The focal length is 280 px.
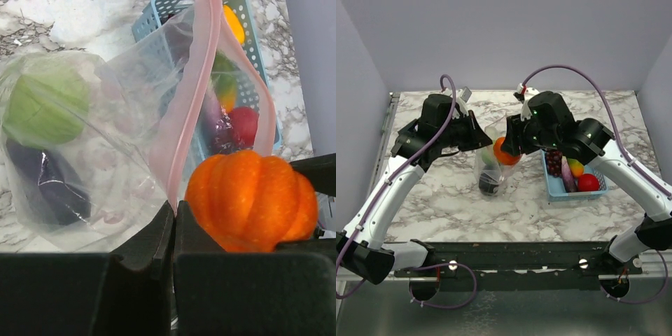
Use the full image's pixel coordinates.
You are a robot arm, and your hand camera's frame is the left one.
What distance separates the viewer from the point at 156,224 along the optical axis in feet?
0.347

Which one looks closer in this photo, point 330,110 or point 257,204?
point 257,204

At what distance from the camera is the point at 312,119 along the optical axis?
75.7 centimetres

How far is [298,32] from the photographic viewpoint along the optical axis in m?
0.707

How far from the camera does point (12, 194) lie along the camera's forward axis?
36.3 cm

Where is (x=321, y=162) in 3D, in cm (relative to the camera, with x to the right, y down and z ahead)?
(9.2, -0.3, 15.6)

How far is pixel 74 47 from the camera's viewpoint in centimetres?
40.4

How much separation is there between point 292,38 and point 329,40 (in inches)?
3.89

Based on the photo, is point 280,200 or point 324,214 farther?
point 324,214

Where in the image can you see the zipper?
(191, 126)

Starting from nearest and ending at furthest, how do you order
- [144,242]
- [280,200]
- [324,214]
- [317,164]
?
1. [144,242]
2. [280,200]
3. [317,164]
4. [324,214]

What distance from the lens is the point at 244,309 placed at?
0.028 meters

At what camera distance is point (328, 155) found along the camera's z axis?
0.519 ft

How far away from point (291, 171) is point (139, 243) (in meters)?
0.098

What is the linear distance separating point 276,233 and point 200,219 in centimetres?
4.1

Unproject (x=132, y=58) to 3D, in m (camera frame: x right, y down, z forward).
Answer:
(-0.056, -0.176, 0.447)

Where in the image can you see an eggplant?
(48, 183)

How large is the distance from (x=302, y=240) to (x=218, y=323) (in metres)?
0.128

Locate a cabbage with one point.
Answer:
(46, 105)

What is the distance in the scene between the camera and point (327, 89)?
2.295ft
